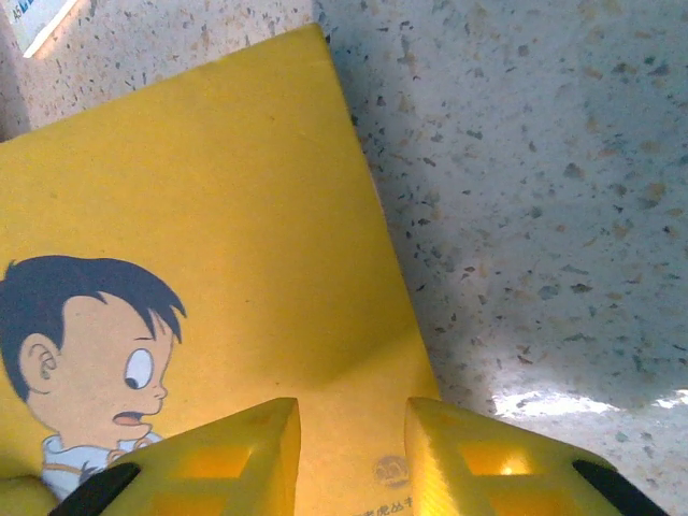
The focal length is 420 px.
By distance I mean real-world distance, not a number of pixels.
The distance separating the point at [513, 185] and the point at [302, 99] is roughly 2 inches.
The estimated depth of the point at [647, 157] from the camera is 3 inches.
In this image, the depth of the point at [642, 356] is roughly 3 inches.
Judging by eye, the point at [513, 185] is 4 inches from the camera.
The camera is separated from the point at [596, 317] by 3 inches.
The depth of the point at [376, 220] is 4 inches.
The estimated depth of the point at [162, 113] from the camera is 3 inches.
